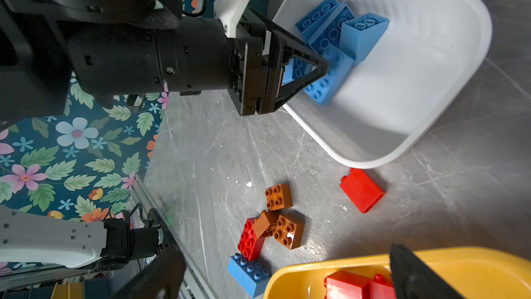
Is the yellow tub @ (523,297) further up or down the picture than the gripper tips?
down
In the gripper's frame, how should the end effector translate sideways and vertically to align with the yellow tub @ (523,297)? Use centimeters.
right: 17.9 cm, then down: 8.4 cm
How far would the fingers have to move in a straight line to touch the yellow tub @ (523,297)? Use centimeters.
~19.9 cm
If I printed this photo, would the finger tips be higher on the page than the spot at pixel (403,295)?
yes
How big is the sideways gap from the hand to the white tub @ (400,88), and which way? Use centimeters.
right: 13.4 cm
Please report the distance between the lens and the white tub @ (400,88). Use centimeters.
~23.8 cm
